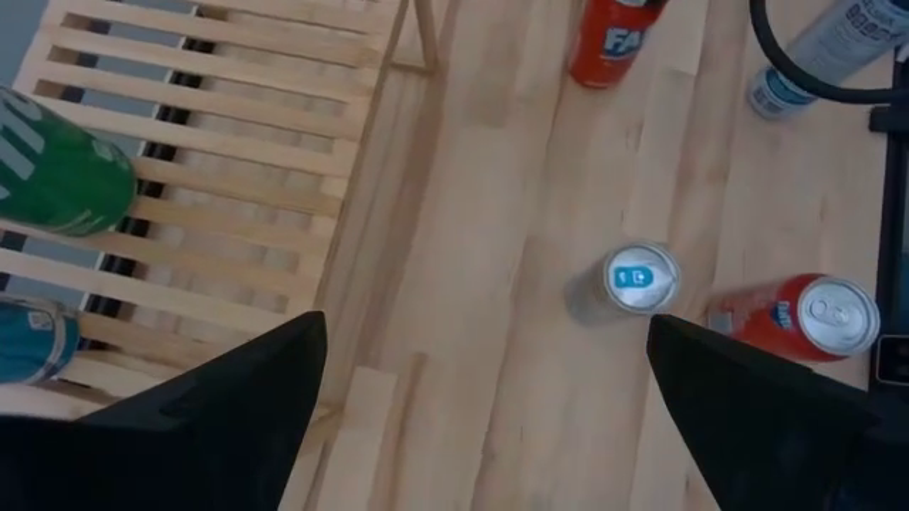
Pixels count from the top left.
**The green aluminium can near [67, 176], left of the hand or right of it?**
Left

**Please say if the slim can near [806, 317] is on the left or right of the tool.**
Right

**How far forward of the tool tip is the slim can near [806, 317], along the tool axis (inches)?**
Roughly 7.5 in

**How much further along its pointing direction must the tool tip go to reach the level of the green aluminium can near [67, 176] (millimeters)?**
Roughly 149 mm

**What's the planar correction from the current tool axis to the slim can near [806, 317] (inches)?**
Right by 9.2 in, down by 3.6 in

